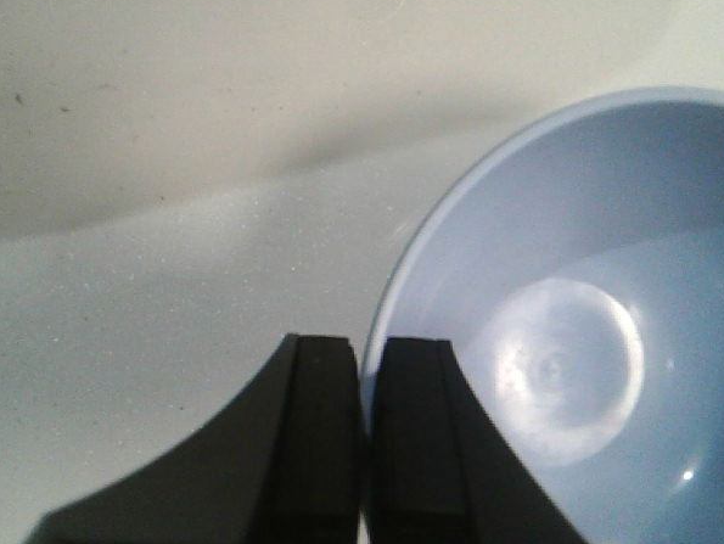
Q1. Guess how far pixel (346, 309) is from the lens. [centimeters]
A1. I'd say 18.0 cm.

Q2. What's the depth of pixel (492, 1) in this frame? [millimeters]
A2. The camera is 182 mm from pixel (492, 1).

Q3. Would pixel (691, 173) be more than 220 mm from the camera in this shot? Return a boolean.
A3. false

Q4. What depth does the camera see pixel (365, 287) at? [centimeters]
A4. That's 18.0 cm.

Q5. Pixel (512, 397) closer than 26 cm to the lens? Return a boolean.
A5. true

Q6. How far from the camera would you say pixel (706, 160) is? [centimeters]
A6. Somewhere near 13.6 cm.

